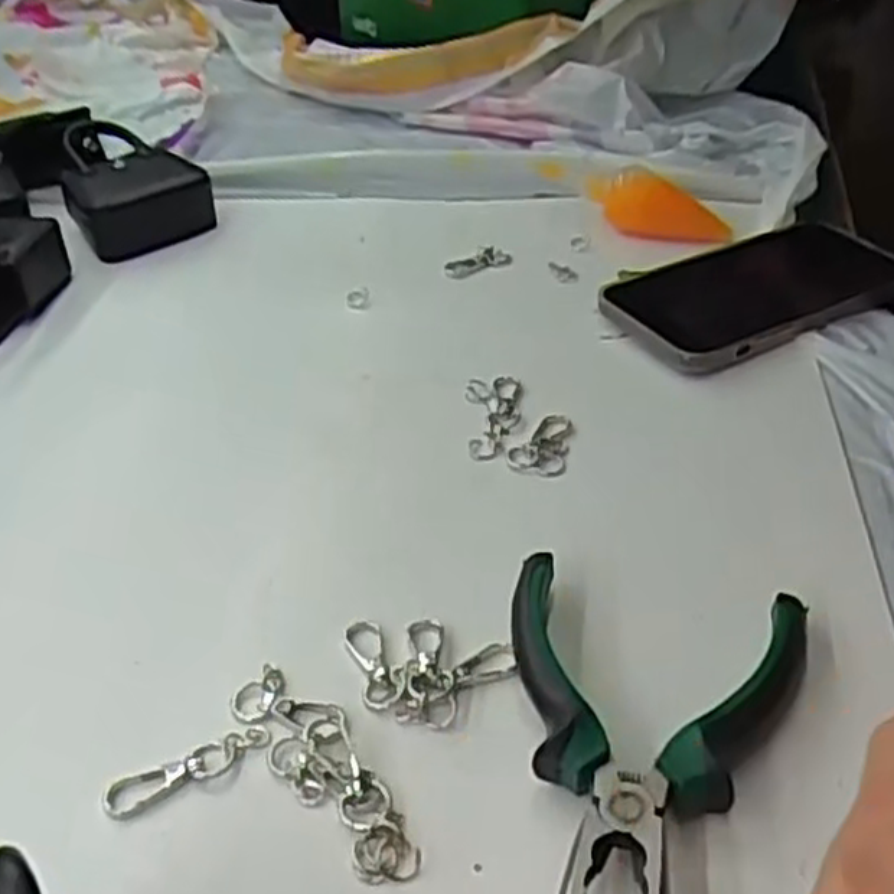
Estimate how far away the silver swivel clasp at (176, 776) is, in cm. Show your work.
Edge pixels: (102, 810), (237, 746)
Actual size ≈ 4.6 cm
Size in the image = √((237 − 102)² + (810 − 746)²) = 149 px
Focal length ≈ 1020 px
Distance = focal length × actual size / size in the image = 1020 × 4.6 / 149 = 31.5 cm
